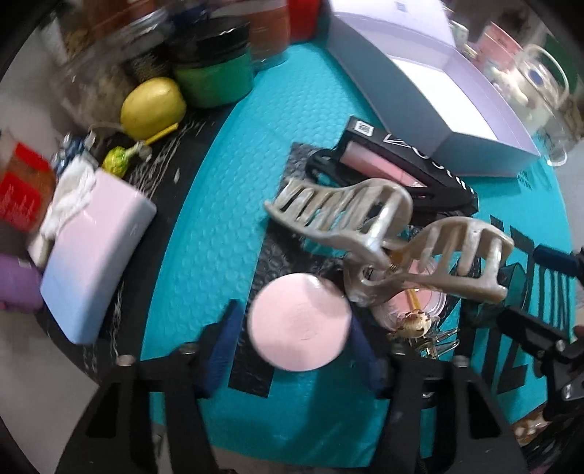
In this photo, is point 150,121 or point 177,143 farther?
point 177,143

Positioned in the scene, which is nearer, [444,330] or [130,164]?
[444,330]

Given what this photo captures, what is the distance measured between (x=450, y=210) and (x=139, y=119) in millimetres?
226

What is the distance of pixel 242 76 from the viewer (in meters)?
0.150

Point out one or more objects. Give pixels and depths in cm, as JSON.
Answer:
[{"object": "teal mat", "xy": [204, 233], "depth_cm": 13.6}, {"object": "pink compact", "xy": [300, 322], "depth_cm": 10.2}]

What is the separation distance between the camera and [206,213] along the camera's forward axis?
140 mm

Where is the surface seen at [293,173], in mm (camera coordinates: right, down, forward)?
(2, -51, 150)

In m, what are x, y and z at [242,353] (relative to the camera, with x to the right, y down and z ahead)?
(-0.028, 0.061, 0.117)

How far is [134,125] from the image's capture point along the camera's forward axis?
0.411 ft

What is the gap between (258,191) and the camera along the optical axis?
14.5cm

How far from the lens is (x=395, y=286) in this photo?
0.099m

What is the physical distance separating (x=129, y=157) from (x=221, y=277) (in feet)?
0.431

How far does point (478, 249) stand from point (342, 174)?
0.101m

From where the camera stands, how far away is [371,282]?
118 millimetres

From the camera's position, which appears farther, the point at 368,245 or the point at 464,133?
the point at 464,133

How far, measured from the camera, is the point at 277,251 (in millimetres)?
135

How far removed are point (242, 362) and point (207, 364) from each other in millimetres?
51

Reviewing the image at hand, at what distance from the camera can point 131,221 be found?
0.380 ft
